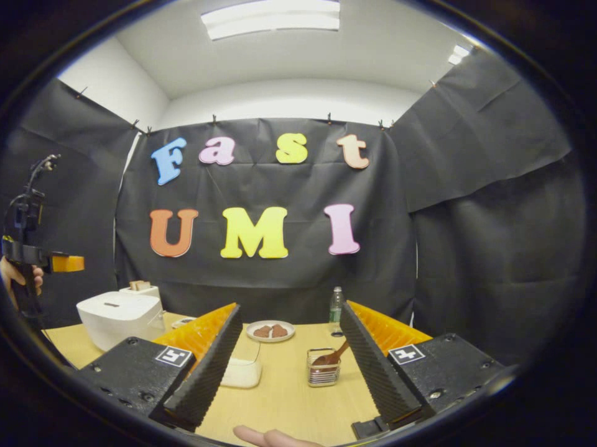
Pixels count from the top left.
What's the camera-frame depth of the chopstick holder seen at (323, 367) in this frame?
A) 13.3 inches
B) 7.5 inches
A
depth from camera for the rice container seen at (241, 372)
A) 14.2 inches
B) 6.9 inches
A
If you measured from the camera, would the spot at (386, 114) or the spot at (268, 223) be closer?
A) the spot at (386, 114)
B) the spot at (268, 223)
B
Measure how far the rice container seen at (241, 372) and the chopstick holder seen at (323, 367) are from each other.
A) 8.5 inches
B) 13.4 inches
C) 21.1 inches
A
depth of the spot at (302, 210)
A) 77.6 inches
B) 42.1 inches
B
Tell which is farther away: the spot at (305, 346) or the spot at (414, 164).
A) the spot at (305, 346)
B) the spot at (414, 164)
B
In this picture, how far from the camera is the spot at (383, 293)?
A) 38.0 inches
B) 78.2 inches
A
